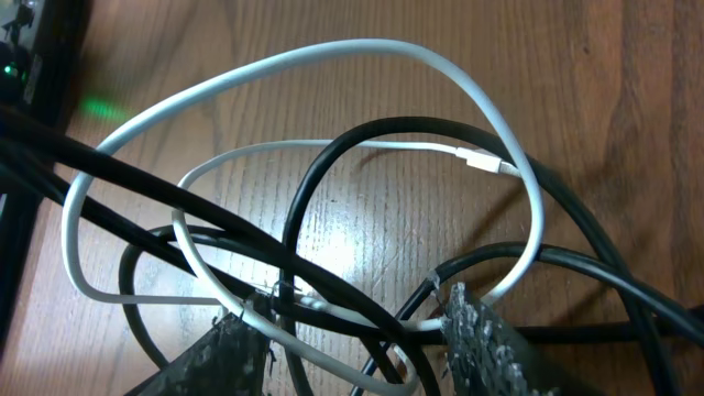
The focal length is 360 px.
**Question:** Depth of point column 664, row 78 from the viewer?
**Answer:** 130 mm from the camera.

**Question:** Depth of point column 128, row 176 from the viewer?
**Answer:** 75 mm from the camera.

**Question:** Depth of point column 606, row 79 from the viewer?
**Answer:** 137 mm from the camera.

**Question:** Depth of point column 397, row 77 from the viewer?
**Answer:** 177 mm from the camera.

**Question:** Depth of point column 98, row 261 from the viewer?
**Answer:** 243 mm from the camera.

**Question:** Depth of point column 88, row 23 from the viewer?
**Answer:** 330 mm from the camera.

